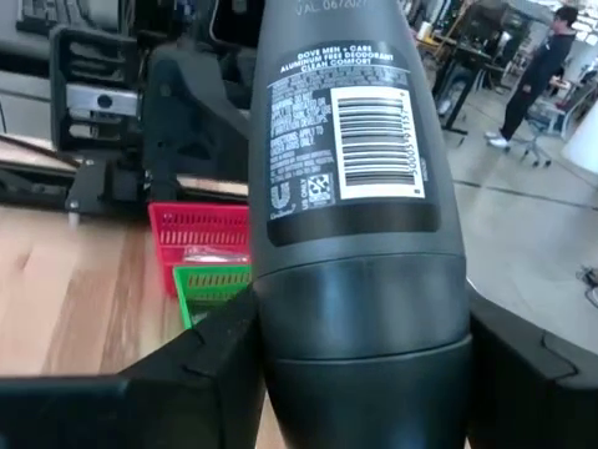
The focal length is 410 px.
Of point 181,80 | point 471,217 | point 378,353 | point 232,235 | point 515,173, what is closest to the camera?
point 378,353

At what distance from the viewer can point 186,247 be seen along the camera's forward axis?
0.52 metres

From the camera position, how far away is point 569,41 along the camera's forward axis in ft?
15.24

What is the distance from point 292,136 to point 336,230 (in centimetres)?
2.1

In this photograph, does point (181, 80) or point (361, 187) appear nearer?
point (361, 187)

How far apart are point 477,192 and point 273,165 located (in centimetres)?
406.0

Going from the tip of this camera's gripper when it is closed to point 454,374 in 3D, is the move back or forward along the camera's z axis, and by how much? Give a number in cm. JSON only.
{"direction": "back", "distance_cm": 3.7}

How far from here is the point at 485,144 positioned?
5.27m

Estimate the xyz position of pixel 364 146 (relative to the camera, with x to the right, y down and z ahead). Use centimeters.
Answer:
(1.2, -1.4, 7.5)

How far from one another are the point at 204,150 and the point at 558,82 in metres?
6.59

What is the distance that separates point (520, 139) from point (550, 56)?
3.732ft

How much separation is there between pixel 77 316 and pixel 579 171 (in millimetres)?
6780

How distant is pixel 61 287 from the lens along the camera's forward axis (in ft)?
1.38

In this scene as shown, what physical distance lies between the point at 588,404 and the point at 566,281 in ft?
10.97

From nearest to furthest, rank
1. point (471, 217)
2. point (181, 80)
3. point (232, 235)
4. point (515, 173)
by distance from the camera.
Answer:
point (181, 80) → point (232, 235) → point (471, 217) → point (515, 173)

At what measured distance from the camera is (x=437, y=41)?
488.6cm

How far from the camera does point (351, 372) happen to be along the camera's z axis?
69mm

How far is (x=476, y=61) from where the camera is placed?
4.77 meters

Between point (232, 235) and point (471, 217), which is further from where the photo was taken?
point (471, 217)

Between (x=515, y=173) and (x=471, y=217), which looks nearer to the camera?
(x=471, y=217)

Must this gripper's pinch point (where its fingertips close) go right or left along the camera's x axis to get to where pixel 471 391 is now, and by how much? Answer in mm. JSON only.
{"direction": "right", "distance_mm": 19}

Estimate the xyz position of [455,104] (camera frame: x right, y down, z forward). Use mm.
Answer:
(2012, -1543, 5092)

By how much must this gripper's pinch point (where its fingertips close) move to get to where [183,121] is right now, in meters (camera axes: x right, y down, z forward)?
(-0.069, -0.067, 0.082)

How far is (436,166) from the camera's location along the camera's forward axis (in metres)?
0.08

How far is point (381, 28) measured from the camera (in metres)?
0.08

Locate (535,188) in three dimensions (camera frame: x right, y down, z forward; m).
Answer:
(2.658, -0.399, 4.407)

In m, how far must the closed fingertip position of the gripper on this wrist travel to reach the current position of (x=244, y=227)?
0.45
